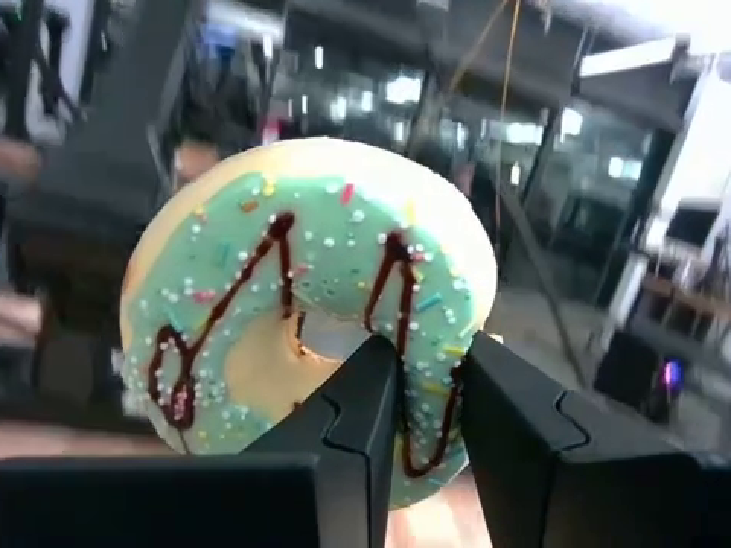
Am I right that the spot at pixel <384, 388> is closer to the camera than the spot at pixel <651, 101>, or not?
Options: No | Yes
Yes
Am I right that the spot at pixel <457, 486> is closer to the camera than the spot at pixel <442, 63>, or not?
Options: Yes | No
Yes
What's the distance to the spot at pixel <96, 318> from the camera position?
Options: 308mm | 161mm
308mm
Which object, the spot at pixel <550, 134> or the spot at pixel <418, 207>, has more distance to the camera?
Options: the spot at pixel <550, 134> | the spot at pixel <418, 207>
the spot at pixel <550, 134>
